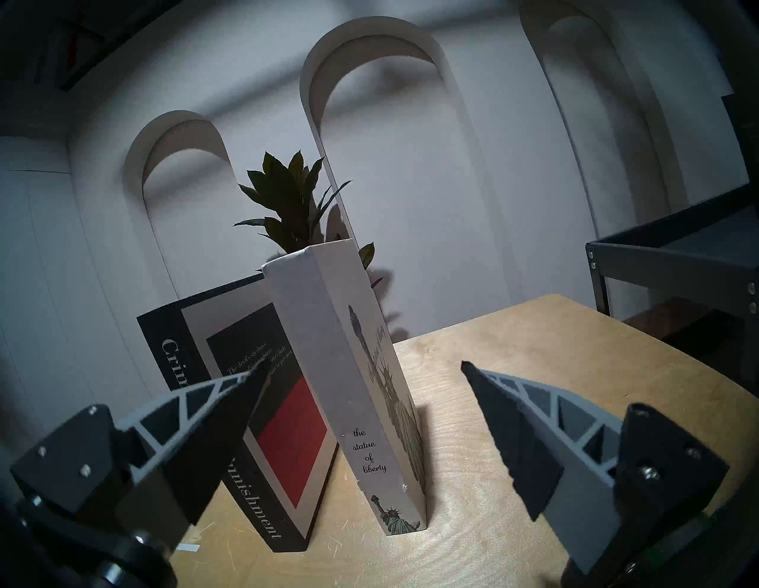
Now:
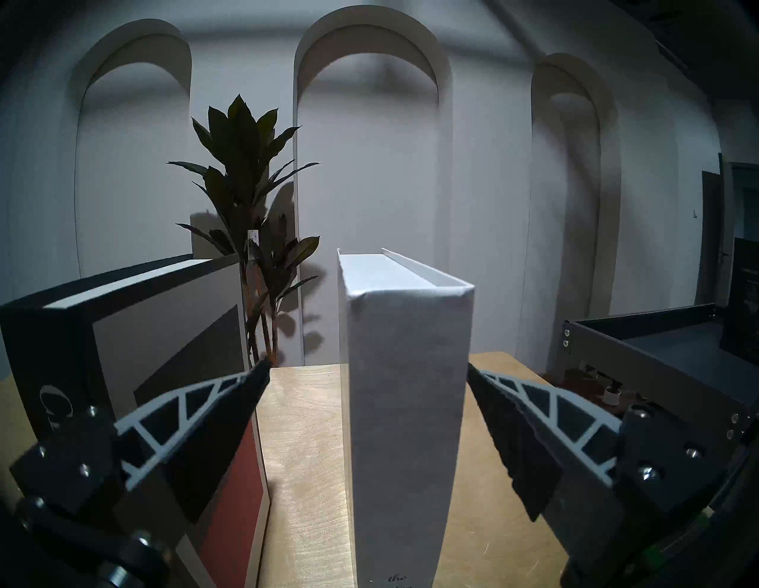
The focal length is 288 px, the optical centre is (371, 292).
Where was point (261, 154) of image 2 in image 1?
[303, 192]
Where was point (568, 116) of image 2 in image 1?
[575, 40]
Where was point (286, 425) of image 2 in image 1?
hidden
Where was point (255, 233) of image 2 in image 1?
hidden
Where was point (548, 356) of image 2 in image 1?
[646, 291]
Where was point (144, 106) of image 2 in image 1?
[199, 185]
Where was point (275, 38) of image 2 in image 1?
[279, 88]
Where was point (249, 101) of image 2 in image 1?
[276, 153]
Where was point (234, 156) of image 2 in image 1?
[281, 201]
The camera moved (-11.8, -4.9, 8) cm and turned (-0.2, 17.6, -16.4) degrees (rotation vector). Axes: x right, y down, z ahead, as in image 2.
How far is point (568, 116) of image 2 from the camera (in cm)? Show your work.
Same point in image 1: (575, 40)
Lens distortion: too large to triangulate
Depth by eye ≈ 170.2 cm
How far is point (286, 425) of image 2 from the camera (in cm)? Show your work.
Same point in image 1: hidden, so can't triangulate
Depth by eye ≈ 41.7 cm
